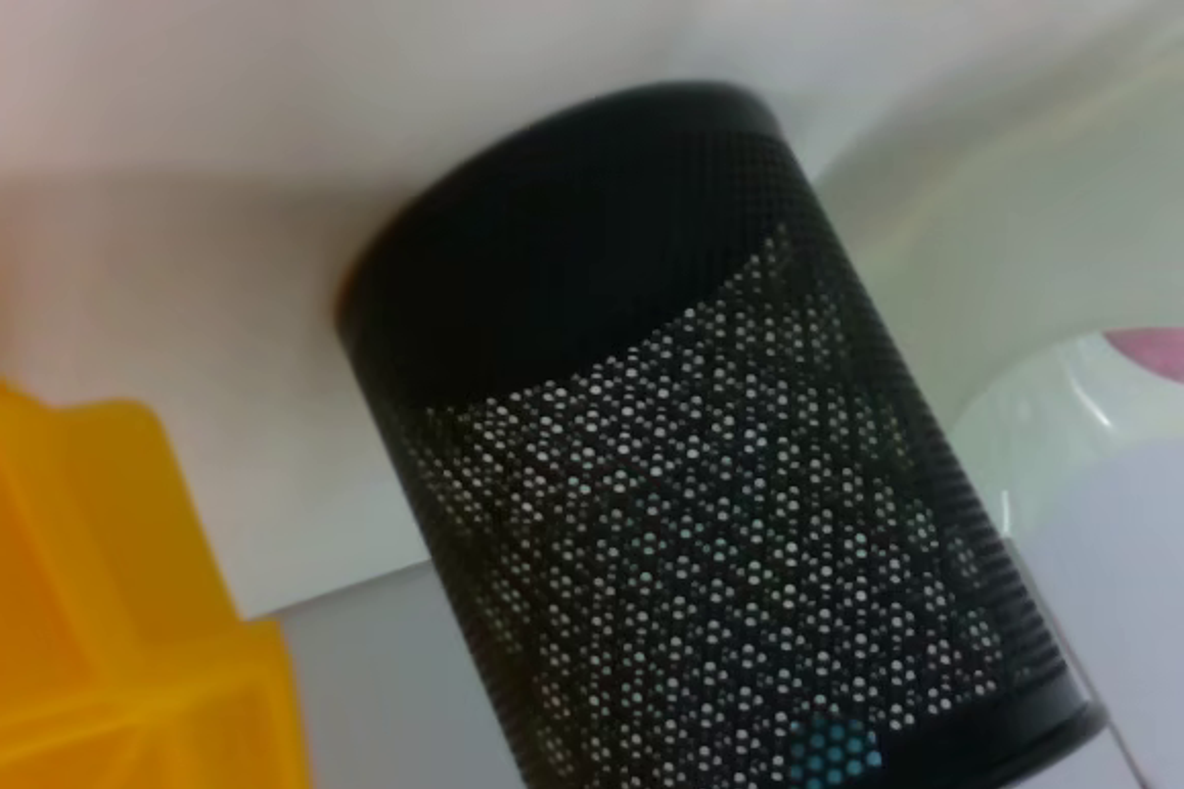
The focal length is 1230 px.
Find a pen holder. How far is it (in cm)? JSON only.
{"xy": [714, 514], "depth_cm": 15.9}
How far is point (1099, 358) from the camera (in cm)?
36.9
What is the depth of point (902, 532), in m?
0.160
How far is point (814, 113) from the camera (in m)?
0.202
